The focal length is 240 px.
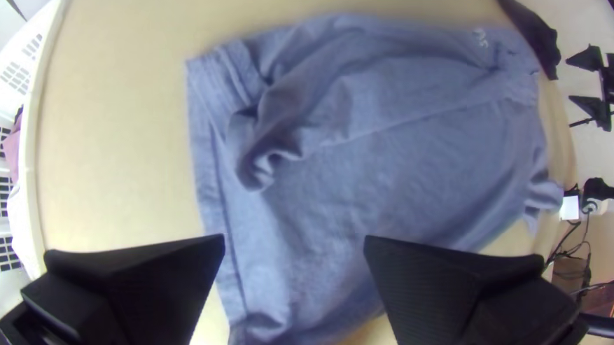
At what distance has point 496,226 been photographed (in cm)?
25.1

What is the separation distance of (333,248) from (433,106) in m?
0.195

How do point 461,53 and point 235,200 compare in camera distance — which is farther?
point 461,53

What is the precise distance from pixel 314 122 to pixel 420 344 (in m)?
0.184

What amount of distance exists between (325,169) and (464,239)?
0.192 meters

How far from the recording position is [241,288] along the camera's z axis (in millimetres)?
183

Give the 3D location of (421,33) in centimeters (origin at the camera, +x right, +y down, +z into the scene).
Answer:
(15.7, -18.9, 26.3)

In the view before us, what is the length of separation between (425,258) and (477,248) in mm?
261

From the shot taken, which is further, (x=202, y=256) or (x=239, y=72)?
(x=239, y=72)

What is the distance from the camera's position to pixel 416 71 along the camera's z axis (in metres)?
0.249

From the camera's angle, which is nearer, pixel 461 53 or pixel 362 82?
pixel 362 82

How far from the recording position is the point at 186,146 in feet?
0.621

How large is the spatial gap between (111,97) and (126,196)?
0.106 meters

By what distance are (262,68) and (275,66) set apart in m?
0.012

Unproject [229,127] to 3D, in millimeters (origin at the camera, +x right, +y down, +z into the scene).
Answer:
(-65, -38, 195)

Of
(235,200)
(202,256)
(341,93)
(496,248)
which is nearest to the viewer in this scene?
(202,256)

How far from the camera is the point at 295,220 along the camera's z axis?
0.200 metres

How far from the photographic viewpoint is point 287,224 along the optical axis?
198 mm

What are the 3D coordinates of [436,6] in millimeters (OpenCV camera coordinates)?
(218, -275, 286)

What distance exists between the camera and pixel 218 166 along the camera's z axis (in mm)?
193

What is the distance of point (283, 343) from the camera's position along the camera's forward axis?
16.6 centimetres

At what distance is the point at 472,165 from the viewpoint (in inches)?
9.84

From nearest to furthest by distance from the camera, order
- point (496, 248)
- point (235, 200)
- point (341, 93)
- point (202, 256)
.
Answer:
point (202, 256), point (235, 200), point (341, 93), point (496, 248)
